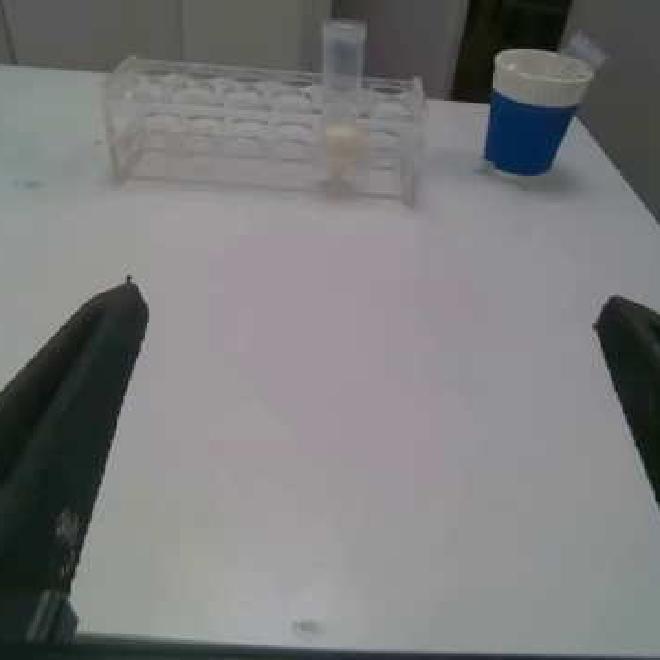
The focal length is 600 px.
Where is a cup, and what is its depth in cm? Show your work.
Position in the image: (539, 79)
Edges: (530, 175), (546, 51)
Span in pixels = sqrt((546 - 530)^2 + (175 - 51)^2) = 125 px
Physical span: about 10.1 cm
Distance = focal length * physical span / span in pixels = 600 * 10.1 / 125 = 48.5 cm
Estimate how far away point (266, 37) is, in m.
1.102
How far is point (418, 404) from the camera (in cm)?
31.1
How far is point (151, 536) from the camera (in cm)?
24.6
